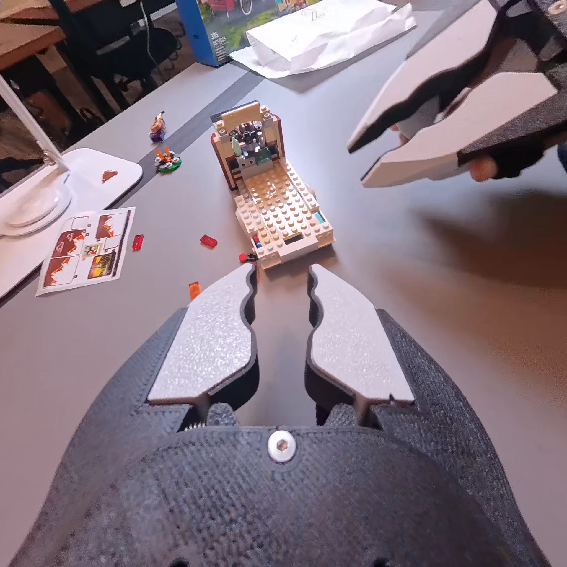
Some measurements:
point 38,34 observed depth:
97.2 cm
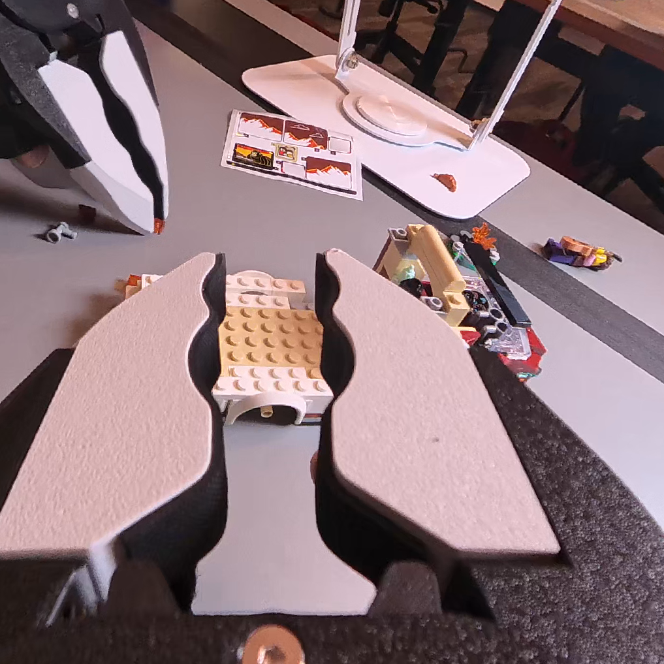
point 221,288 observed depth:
12.1 cm
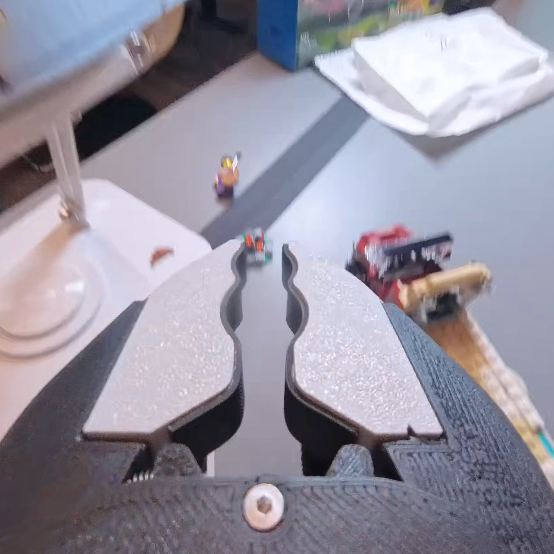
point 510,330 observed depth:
26.5 cm
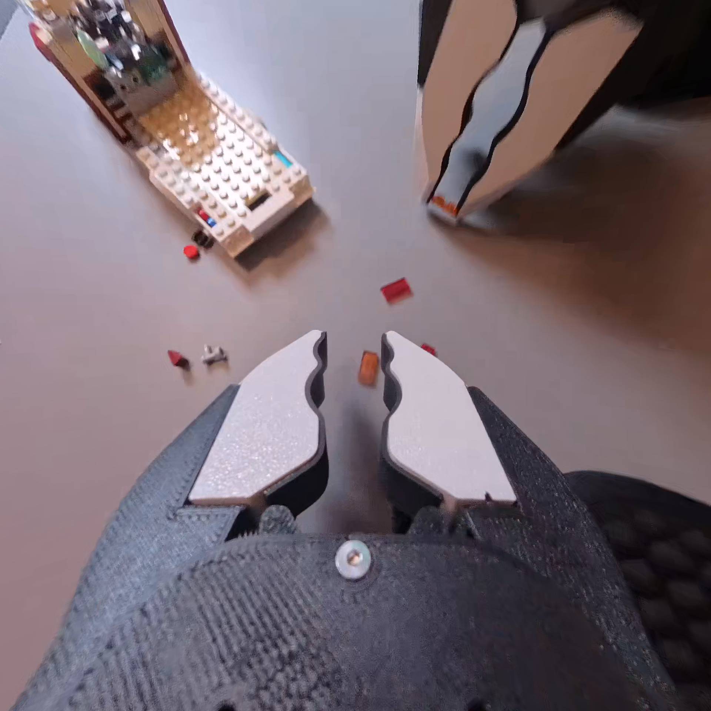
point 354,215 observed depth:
18.6 cm
